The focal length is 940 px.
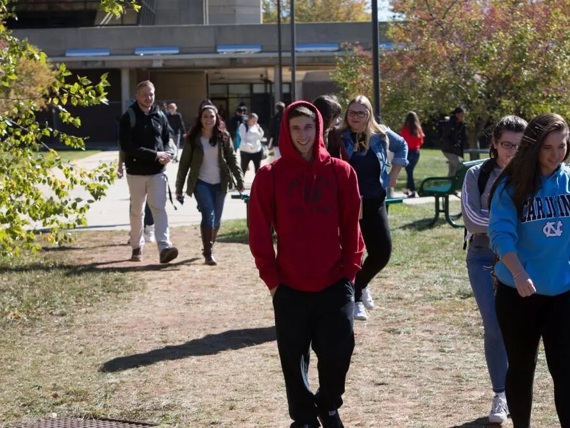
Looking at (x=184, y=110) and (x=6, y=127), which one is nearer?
(x=6, y=127)

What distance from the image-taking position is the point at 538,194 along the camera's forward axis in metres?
4.16

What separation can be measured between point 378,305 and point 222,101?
54.5m

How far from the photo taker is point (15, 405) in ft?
18.6

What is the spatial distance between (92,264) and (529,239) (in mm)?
7467

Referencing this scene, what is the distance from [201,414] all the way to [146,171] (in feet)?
17.8

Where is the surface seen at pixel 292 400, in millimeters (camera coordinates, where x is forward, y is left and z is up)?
(4605, -35, -915)

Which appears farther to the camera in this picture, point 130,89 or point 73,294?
point 130,89

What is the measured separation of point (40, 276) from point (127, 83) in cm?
4357

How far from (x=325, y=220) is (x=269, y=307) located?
407 centimetres

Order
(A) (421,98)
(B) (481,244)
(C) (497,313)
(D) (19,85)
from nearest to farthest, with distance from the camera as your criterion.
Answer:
(C) (497,313) → (B) (481,244) → (A) (421,98) → (D) (19,85)

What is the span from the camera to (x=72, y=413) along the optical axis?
553 cm

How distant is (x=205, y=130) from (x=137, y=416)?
5310mm

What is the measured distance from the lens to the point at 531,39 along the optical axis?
19.3m

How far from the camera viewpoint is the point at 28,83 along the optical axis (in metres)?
39.3

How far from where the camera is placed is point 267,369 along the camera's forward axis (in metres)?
6.39

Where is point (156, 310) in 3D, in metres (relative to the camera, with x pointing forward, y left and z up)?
(8.42, 1.15, -0.86)

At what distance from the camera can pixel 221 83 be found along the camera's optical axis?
61627 mm

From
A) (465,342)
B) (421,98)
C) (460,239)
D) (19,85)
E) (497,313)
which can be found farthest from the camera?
(19,85)

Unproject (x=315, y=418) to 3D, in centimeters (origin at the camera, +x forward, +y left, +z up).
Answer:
(461, -15, -100)

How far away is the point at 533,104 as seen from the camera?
19.7 meters

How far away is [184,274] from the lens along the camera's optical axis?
10.1 metres

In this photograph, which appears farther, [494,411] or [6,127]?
[6,127]
